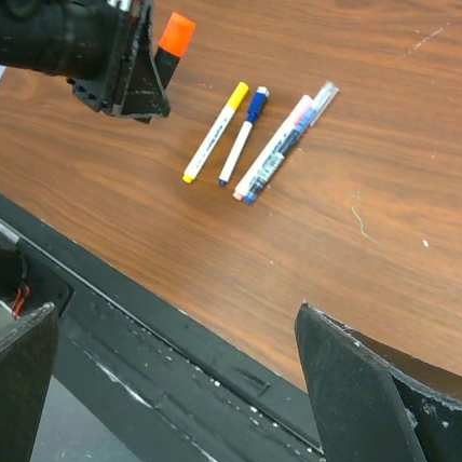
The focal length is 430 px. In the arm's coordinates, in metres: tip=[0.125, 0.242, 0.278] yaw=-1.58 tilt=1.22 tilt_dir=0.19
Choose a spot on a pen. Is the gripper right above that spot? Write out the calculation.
Pen: pixel (241, 91)
Spot straight below the gripper: (319, 362)
Error right in the picture ~ -0.052 m
Error up in the picture ~ 0.286 m
Picture right, in the arm's axes = (cos(yaw), sin(yaw)) = (cos(-1.58), sin(-1.58)) = (-0.009, -1.000)
Picture up, in the arm's axes = (-sin(yaw), cos(yaw)) = (1.000, -0.009)
Move = error right * picture right + error up * picture up = -0.052 * (-0.009, -1.000) + 0.286 * (1.000, -0.009) = (0.286, 0.049) m
Target = tip + move = (0.125, 0.242) + (0.286, 0.049) = (0.411, 0.291) m
Distance to move = sqrt(0.286**2 + 0.049**2) = 0.290 m
Lined up (within 0.02 m)? 0.290 >= 0.02, so no
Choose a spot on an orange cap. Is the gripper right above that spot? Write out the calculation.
Orange cap: pixel (178, 31)
Spot straight below the gripper: (319, 362)
Error right in the picture ~ -0.080 m
Error up in the picture ~ 0.298 m
Picture right, in the arm's axes = (cos(yaw), sin(yaw)) = (cos(-1.58), sin(-1.58)) = (-0.009, -1.000)
Picture up, in the arm's axes = (-sin(yaw), cos(yaw)) = (1.000, -0.009)
Move = error right * picture right + error up * picture up = -0.080 * (-0.009, -1.000) + 0.298 * (1.000, -0.009) = (0.299, 0.077) m
Target = tip + move = (0.125, 0.242) + (0.299, 0.077) = (0.424, 0.319) m
Distance to move = sqrt(0.299**2 + 0.077**2) = 0.309 m
Lined up (within 0.02 m)? 0.309 >= 0.02, so no
